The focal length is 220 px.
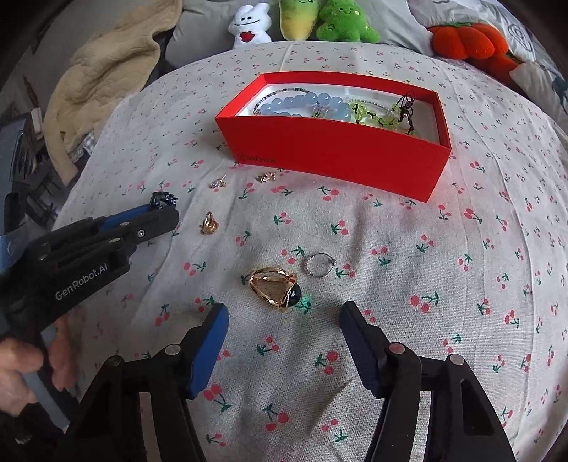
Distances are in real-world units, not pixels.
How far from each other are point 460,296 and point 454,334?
0.95 inches

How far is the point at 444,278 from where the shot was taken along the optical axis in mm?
109

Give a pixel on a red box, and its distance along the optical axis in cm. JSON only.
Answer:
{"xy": [340, 152], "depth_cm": 14.0}

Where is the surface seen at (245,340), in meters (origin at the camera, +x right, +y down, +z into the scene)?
(-0.023, 0.052, 0.118)

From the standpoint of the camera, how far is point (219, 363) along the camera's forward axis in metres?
0.111

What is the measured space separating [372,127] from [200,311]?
0.516ft

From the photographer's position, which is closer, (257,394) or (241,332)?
(257,394)

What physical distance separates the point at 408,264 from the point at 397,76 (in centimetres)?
31.6

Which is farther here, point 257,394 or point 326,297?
point 326,297

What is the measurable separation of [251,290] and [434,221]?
0.135 meters

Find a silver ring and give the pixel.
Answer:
(319, 265)

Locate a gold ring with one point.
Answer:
(208, 223)

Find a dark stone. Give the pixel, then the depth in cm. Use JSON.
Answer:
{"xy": [295, 296], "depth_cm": 11.7}

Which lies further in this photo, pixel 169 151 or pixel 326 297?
pixel 169 151

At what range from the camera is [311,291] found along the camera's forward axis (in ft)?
0.413

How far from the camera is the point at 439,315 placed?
0.100 m

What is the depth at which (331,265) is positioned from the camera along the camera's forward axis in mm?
129

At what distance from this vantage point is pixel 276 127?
141 mm

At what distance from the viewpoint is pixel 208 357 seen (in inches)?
3.22

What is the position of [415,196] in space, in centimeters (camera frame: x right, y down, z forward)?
(10.0, -4.1, 14.3)

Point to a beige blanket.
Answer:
(106, 78)

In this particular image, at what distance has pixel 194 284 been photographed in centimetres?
14.0
